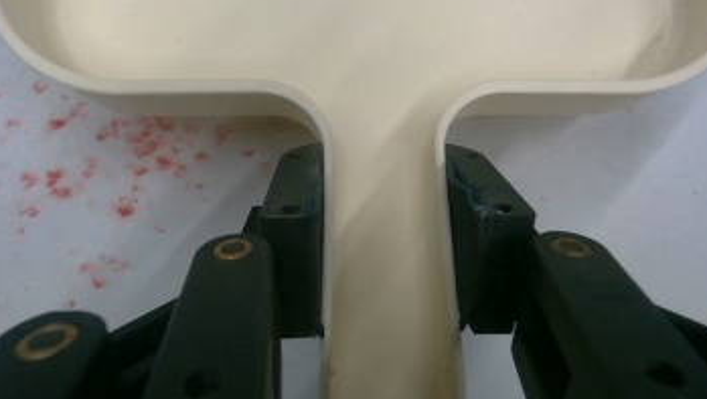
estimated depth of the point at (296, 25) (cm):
12
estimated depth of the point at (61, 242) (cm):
12
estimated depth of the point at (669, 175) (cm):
13
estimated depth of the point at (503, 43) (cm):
12
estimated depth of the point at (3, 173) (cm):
12
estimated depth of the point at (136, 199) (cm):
12
